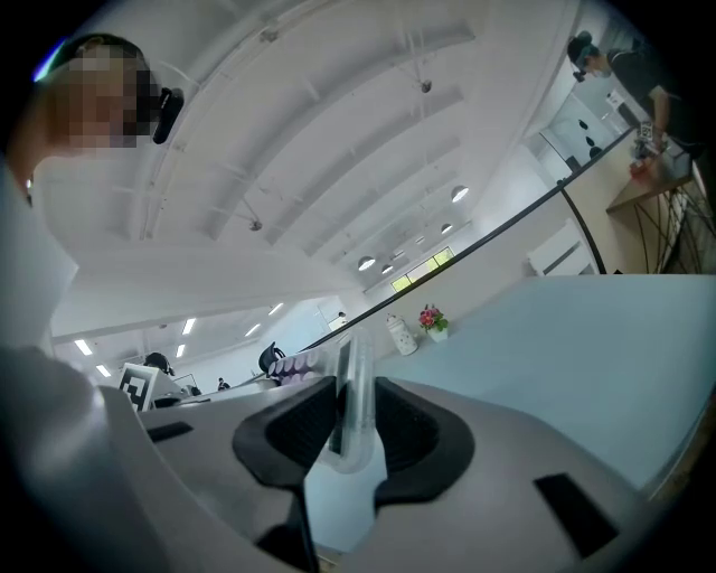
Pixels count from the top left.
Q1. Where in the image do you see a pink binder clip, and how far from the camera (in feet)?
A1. Not in frame.

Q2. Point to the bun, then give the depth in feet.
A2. No bun in view.

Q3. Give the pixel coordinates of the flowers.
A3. x=433, y=320

